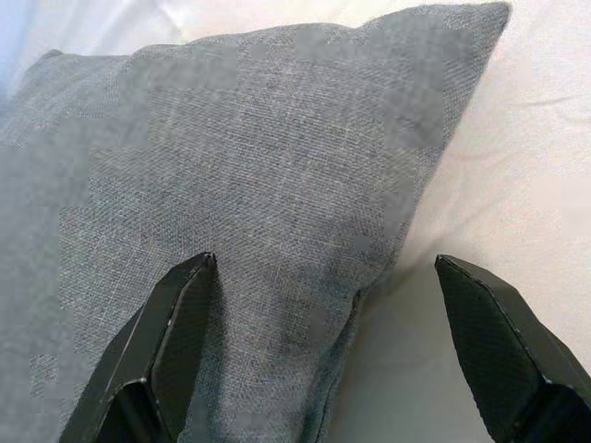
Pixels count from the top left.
Input: Is pixel x=296, y=261 set back farther from the camera than pixel x=49, y=234?
Output: no
Input: Work out how far pixel x=299, y=73 is from pixel x=49, y=234. Give it in centimeters.
Output: 9.7
Input: How far off is pixel x=266, y=197 from whoever took this picture, in centimeters?
Output: 10.0
